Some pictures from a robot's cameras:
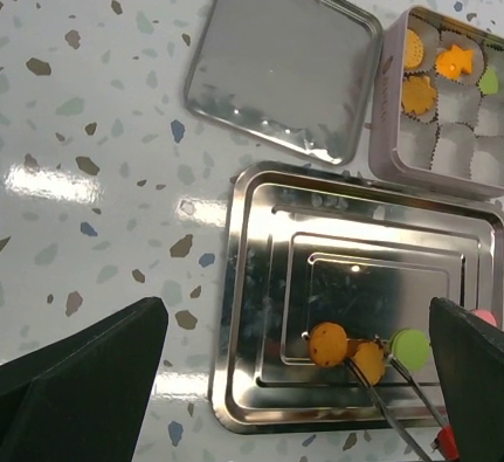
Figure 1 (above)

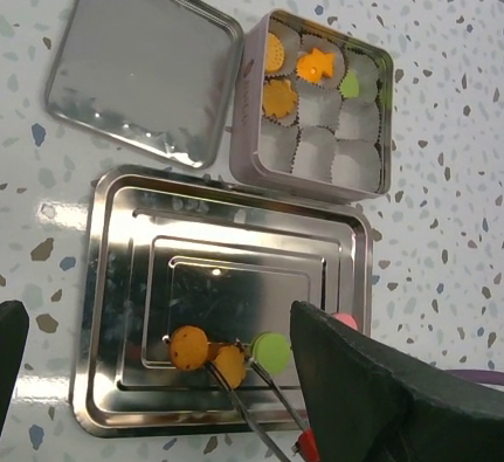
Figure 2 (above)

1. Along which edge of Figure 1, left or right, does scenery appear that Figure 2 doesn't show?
left
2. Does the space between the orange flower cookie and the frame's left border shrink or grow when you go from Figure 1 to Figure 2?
shrink
